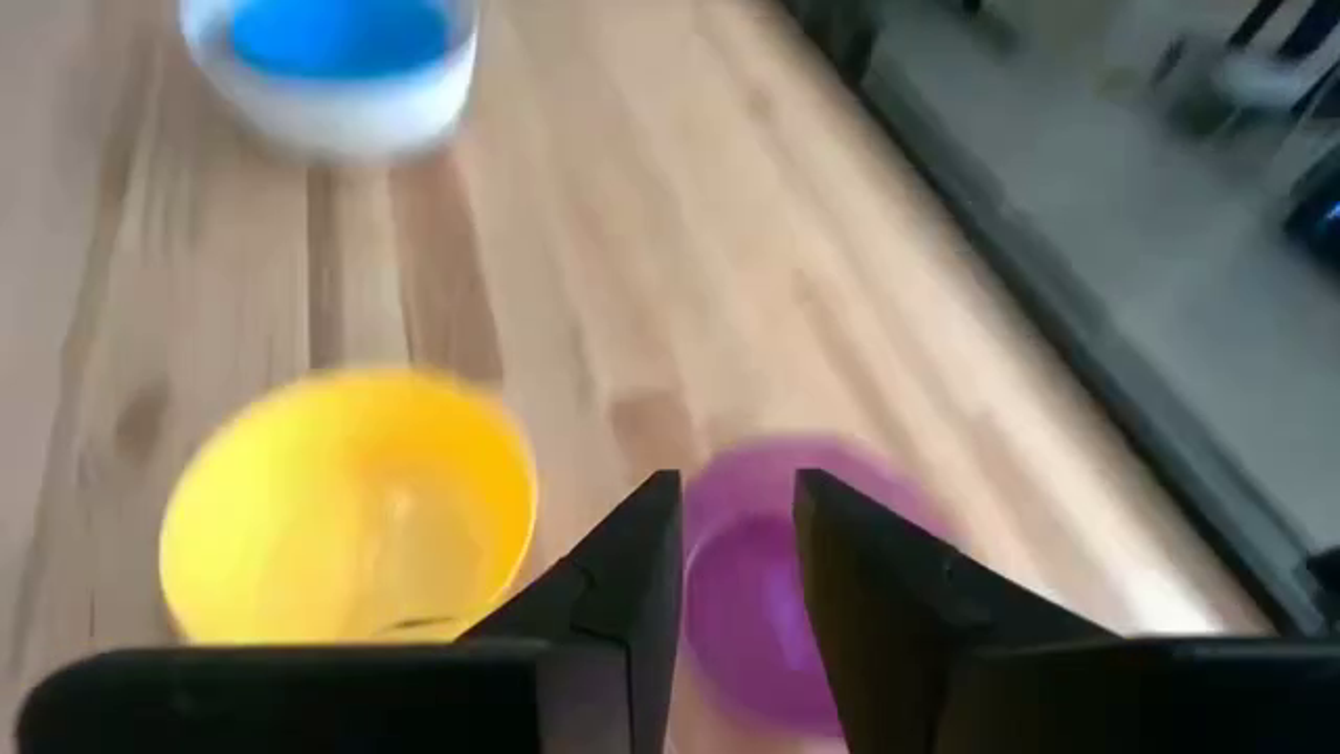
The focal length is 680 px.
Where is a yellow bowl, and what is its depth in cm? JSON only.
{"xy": [350, 514], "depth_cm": 27.0}
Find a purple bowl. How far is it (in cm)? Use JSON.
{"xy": [746, 625], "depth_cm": 27.6}
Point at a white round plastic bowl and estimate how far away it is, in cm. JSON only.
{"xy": [373, 118], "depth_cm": 38.6}
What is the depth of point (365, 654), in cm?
3.4
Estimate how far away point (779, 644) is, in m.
0.274
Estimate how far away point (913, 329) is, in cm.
39.2
